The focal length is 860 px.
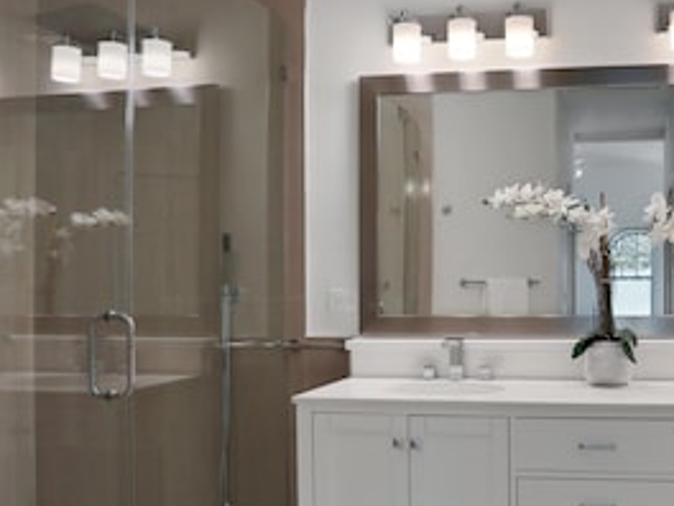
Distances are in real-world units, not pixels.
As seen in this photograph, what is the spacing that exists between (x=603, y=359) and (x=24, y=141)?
1.70m

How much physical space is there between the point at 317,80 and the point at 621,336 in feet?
4.75

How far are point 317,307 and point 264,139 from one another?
24.8 inches

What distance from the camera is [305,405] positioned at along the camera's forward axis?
2570mm

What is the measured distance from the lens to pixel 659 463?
221 cm

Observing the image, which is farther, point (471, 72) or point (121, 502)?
point (471, 72)

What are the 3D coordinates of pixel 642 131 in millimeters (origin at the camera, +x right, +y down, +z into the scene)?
(1049, -420, 2821)

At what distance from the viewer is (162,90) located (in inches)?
101

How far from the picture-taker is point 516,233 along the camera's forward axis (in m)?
2.93

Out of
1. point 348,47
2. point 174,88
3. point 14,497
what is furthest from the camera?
point 348,47

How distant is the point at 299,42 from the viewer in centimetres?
325

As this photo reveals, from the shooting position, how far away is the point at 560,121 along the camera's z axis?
9.55 feet

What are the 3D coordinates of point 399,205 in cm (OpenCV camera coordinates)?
(24, -17, 309)

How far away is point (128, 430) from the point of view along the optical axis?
2.41m

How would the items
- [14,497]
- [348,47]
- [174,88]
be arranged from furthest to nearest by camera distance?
[348,47] → [174,88] → [14,497]

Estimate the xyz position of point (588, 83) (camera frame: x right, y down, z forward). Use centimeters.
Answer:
(88, -59, 289)

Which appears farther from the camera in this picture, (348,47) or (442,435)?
(348,47)

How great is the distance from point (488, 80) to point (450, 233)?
22.0 inches

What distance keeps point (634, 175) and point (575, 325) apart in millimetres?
557

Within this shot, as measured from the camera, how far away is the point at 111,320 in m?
2.33

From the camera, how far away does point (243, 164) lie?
2959 mm

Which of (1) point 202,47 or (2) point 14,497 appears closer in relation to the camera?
(2) point 14,497

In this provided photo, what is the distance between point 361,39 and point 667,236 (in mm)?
1317
